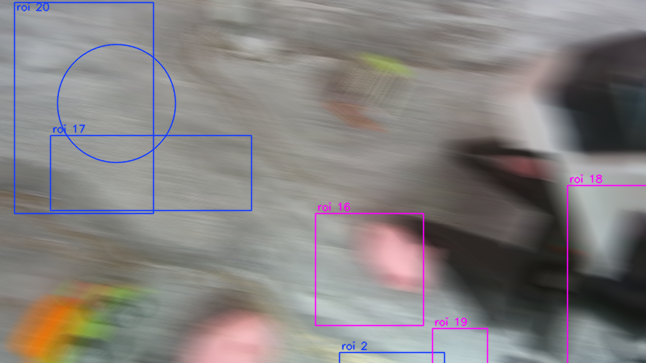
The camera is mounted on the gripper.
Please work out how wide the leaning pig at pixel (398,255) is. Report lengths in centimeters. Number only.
3.1
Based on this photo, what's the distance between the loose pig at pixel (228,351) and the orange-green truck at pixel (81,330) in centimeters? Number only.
7.2
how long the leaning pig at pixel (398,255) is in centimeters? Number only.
4.4
